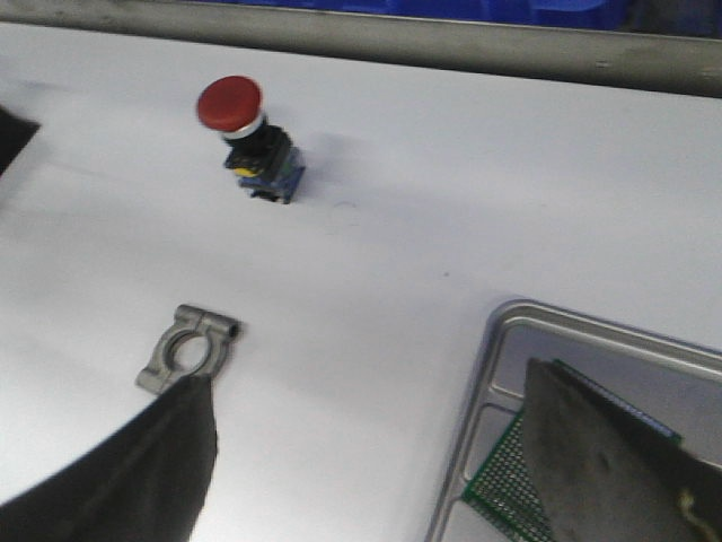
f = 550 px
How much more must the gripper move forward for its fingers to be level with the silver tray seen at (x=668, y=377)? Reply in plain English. In the gripper's forward direction, the gap from the tips to the silver tray seen at (x=668, y=377) measures 12.2cm.
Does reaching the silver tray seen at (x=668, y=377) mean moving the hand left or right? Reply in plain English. The side of the gripper that the silver tray seen at (x=668, y=377) is on is the right.
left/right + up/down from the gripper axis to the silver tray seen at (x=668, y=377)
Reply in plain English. Aligning the claw with the silver tray seen at (x=668, y=377) in the tool frame takes 13.7cm to the right and 6.9cm down.
